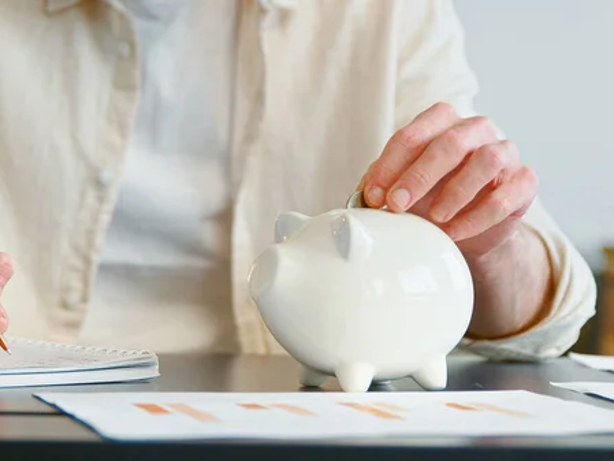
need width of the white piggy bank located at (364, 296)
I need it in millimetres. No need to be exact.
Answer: 107
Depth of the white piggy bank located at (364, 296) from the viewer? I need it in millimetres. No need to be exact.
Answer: 989
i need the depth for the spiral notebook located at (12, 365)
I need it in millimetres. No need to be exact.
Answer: 1030
